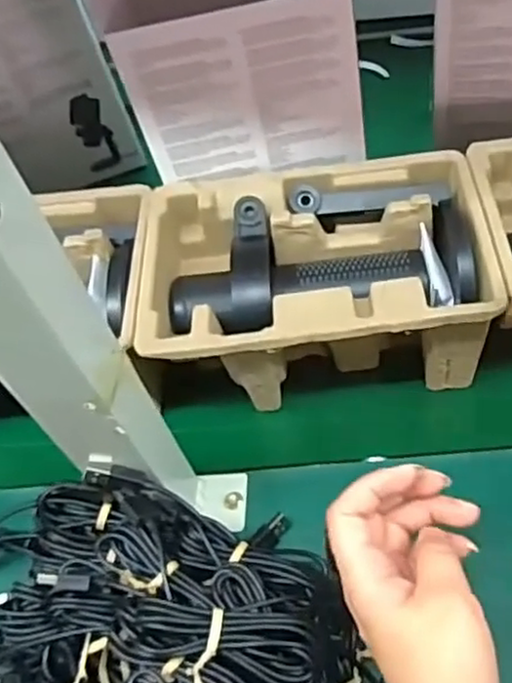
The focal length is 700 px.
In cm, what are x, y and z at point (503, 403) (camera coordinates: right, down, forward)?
(18.5, 4.5, 50.2)

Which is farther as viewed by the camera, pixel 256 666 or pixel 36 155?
pixel 36 155

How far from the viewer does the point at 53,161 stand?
0.642 meters

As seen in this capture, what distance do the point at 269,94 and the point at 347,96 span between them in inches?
2.16

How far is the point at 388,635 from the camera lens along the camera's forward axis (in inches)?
11.79

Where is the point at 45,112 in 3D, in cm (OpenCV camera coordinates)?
(-17.5, -19.5, 60.4)

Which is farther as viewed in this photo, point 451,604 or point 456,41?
point 456,41

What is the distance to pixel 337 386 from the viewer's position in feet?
1.714

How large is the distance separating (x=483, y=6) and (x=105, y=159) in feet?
1.188

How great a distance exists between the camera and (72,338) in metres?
0.306

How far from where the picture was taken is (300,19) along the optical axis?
41.6 centimetres

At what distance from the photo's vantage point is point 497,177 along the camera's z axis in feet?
1.584

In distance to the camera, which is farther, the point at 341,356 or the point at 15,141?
the point at 15,141

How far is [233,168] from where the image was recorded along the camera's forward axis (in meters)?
0.500

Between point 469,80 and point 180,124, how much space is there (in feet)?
0.740

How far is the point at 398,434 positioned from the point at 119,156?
1.197ft

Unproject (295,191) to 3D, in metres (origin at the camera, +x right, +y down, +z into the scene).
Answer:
(0.028, -0.106, 0.484)

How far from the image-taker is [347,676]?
1.228 feet

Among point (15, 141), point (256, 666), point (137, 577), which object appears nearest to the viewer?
point (256, 666)

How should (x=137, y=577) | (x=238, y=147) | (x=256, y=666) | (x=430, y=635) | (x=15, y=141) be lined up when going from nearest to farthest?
(x=430, y=635) < (x=256, y=666) < (x=137, y=577) < (x=238, y=147) < (x=15, y=141)

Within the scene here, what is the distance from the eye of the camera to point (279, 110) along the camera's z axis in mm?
465

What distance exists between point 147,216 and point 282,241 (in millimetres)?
94

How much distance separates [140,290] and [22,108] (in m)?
0.245
